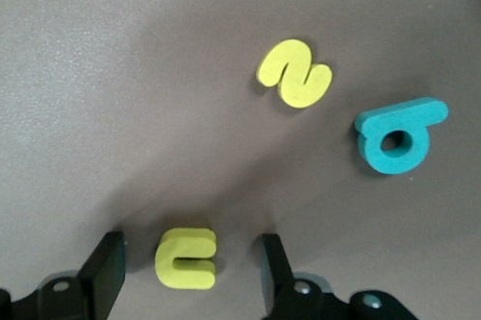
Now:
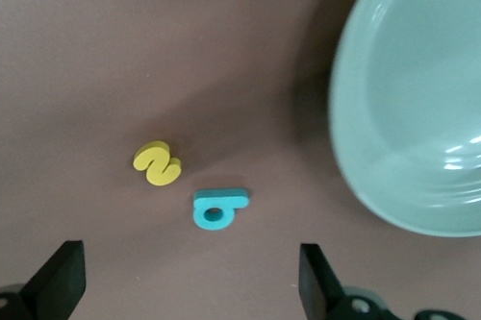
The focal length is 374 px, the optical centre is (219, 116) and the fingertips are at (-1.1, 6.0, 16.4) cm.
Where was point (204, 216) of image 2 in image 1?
[381, 149]
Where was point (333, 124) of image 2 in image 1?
out of view
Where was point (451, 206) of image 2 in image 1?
out of view
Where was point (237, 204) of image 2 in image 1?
[430, 117]
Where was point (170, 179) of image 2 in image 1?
[318, 92]
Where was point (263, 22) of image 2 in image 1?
out of view
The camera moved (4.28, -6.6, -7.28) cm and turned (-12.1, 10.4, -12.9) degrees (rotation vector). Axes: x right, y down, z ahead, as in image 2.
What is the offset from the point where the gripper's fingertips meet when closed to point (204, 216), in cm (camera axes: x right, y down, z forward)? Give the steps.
In image 1: (381, 149)
Lens distortion: small
Without the rotation = (381, 149) rotated by (12.1, -10.4, 12.9) degrees = (303, 96)
Shift in y = 96 − 216 = -120 px
Pixels from centre = 96 − 116 = -20 px
Depth = (focal length × move down − pixels from centre × move ahead) / shift = (374 × (-6.6) − (-20) × (-7.28)) / (-120) = (-2468.4 − 145.6) / (-120) = -2614 / (-120) = 21.8 cm
Right of the camera = (x − centre x) × depth / focal length = (204 − 219) × 21.8 / 374 = -0.9 cm
Down from the camera = (y − centre y) × depth / focal length = (216 − 116) × 21.8 / 374 = 5.8 cm
Offset = (right, down, depth) − fingertips = (-0.9, 5.8, 21.8) − (-1.1, 6.0, 16.4) = (0.2, -0.2, 5.4) cm
Is that point where the fingertips would close? no
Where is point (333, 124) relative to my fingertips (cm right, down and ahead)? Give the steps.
In image 1: out of view, so can't triangulate
Depth ≈ 17.6 cm
Right of the camera = (x − centre x) × depth / focal length = (333 − 219) × 17.6 / 374 = 5.4 cm
Down from the camera = (y − centre y) × depth / focal length = (124 − 116) × 17.6 / 374 = 0.4 cm
Offset = (right, down, depth) − fingertips = (5.4, 0.4, 17.6) − (-1.1, 6.0, 16.4) = (6.5, -5.6, 1.2) cm
Is that point where the fingertips would close? no
